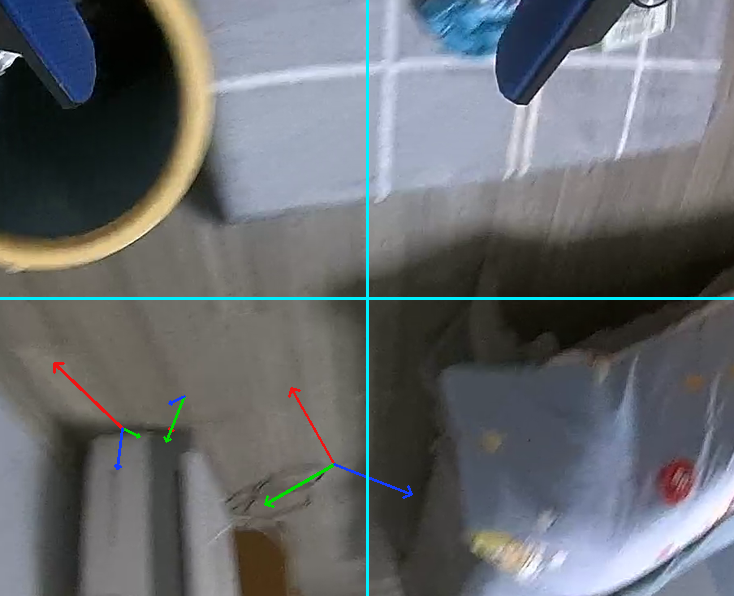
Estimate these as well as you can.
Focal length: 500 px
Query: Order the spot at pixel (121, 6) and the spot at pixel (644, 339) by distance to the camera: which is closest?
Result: the spot at pixel (121, 6)
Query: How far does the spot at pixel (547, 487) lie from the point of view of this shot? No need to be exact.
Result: around 622 mm
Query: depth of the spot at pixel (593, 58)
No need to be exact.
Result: around 358 mm
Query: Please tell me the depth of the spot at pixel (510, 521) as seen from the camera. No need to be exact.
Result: around 614 mm
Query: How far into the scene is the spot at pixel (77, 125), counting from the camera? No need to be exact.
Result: around 397 mm
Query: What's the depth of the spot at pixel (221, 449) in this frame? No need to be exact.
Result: around 1055 mm
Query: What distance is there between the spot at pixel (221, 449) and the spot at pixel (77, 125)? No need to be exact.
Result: around 832 mm
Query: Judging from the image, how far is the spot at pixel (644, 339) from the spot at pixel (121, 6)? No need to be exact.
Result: around 927 mm
